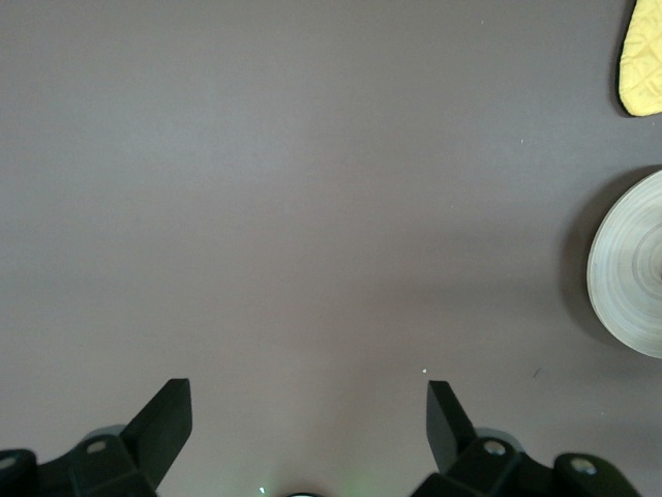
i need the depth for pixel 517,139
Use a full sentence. From where the picture was taken, pixel 517,139 is about 603 mm away.
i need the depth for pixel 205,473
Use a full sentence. From where the picture was taken, pixel 205,473 is about 708 mm away.
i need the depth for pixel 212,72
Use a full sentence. From where the picture was taken, pixel 212,72 is about 592 mm away.
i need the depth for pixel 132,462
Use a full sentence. From where the picture was taken, pixel 132,462 is about 98 mm away.
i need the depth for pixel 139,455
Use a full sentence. From where the picture was taken, pixel 139,455 is about 114 mm away.
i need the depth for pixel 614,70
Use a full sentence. From where the picture was taken, pixel 614,70 is about 585 mm away.
